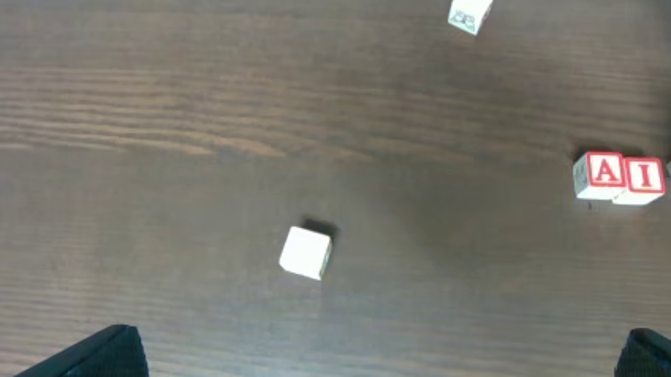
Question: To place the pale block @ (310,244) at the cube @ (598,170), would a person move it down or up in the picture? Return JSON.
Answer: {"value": "up"}

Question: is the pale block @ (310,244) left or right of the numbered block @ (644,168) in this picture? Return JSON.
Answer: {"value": "left"}

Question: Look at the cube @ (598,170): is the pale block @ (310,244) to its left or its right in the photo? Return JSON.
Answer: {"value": "left"}

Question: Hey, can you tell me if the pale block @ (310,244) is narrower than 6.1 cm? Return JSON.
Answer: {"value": true}

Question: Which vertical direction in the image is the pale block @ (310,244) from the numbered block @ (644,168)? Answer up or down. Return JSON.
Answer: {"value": "down"}

